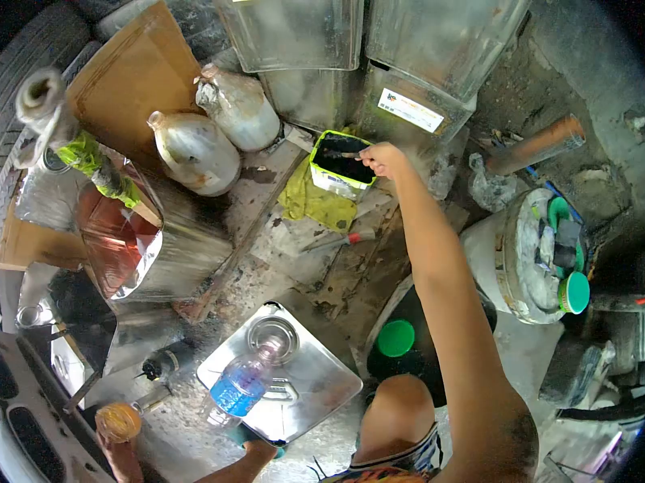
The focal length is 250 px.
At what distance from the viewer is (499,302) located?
47.4 centimetres

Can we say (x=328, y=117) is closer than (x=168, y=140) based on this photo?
No

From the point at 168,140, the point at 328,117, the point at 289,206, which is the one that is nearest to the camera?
the point at 168,140

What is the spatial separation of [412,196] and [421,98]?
23.0cm

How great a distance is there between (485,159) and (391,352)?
2.447 feet

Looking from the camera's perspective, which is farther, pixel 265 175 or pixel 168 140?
pixel 265 175

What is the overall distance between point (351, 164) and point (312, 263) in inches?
11.96

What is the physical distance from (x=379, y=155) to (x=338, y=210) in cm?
26.4

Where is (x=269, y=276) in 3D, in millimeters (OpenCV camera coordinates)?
(-154, 102, 697)

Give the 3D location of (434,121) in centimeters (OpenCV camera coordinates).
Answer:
(24.6, -26.1, 45.2)

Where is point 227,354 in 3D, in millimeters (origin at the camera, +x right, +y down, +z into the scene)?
(-171, 206, 392)

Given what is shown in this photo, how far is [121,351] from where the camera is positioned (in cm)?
44.2

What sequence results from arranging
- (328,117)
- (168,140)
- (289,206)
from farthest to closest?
(289,206), (328,117), (168,140)

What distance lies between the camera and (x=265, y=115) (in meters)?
0.581

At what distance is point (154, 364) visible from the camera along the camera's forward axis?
0.476 metres

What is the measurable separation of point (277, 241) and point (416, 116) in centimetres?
50.0

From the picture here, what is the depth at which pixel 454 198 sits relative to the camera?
707 mm

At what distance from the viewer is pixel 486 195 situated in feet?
2.387

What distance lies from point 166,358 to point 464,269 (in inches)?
27.59

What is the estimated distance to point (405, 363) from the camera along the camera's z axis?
54.2 centimetres

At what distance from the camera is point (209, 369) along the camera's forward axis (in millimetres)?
389

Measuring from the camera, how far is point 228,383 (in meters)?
0.307
